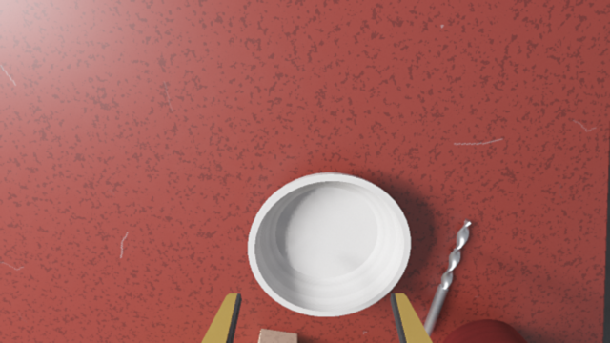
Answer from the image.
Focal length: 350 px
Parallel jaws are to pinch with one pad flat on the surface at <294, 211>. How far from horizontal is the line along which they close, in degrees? 90 degrees
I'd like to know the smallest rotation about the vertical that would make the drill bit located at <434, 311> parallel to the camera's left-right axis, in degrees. 80 degrees
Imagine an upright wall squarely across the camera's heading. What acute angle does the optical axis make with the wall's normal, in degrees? 71 degrees
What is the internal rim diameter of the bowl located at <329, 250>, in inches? 3in
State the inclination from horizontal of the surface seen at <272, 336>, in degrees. 90 degrees
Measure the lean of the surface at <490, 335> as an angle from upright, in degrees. 5 degrees
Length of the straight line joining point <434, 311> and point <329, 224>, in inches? 3in
